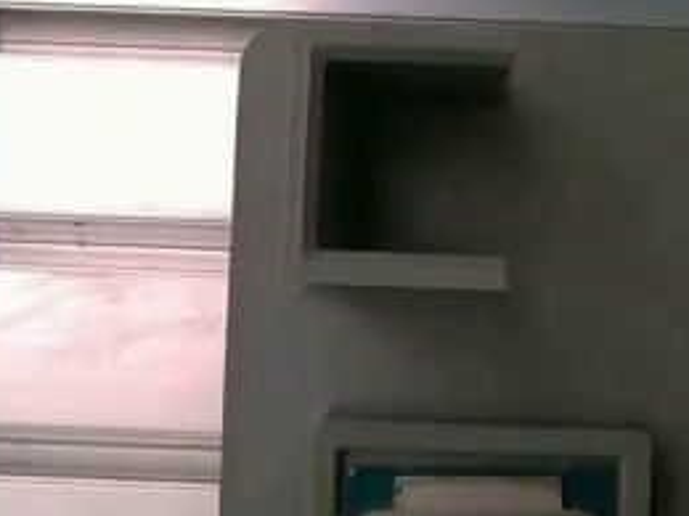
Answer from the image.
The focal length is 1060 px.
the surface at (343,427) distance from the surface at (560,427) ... 4.0 cm
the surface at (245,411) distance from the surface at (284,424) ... 0.8 cm
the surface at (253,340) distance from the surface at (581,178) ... 6.7 cm
